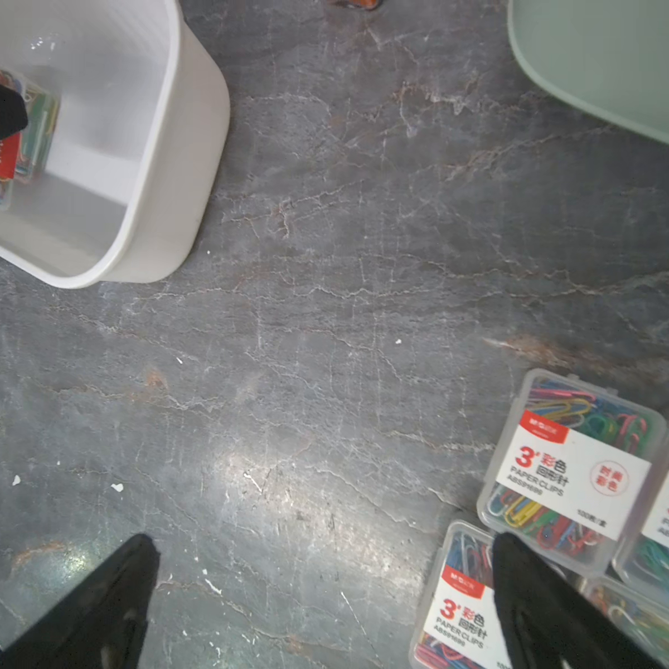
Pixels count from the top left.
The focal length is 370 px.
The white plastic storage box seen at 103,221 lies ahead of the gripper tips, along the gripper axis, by 22.1 centimetres.
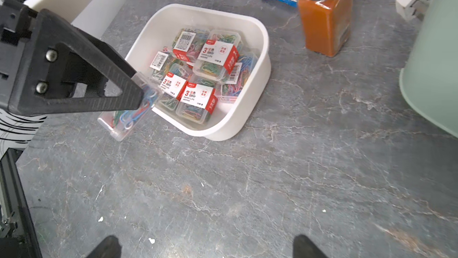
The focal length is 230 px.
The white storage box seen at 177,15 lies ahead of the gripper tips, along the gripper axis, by 36.5 centimetres.
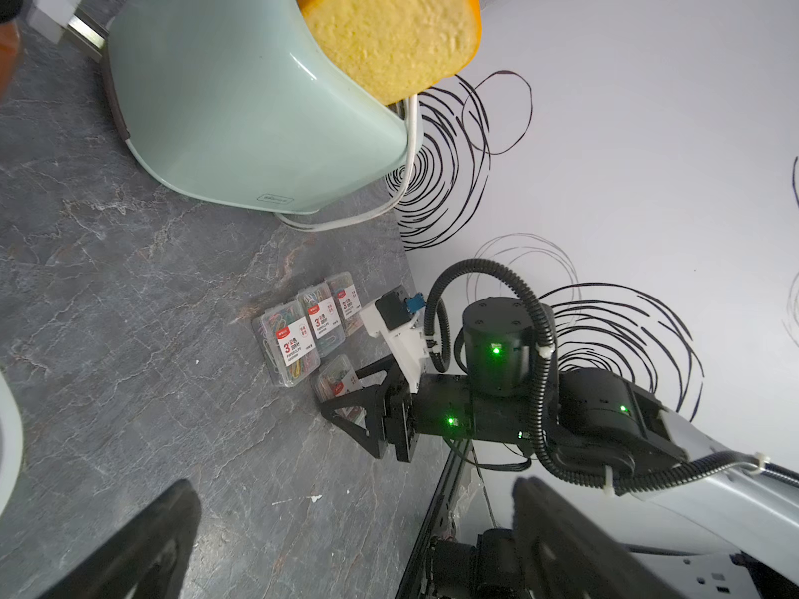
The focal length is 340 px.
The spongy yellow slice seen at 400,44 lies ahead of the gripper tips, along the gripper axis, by 19.0 centimetres.
